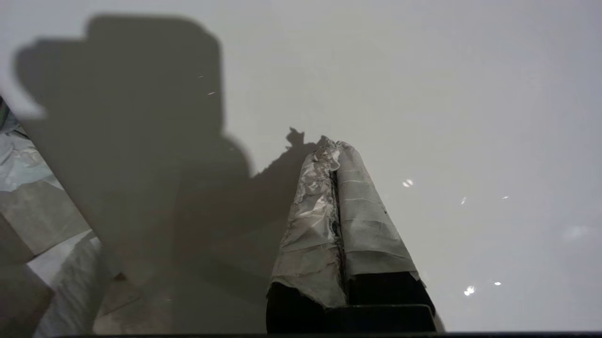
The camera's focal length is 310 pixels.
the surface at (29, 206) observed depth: 58.8 centimetres
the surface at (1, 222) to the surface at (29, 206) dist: 4.6 centimetres
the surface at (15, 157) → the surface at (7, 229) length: 13.9 centimetres
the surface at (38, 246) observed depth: 61.0 centimetres
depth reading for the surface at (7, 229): 56.9 centimetres
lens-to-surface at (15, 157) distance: 55.1 centimetres
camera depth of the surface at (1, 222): 56.3 centimetres
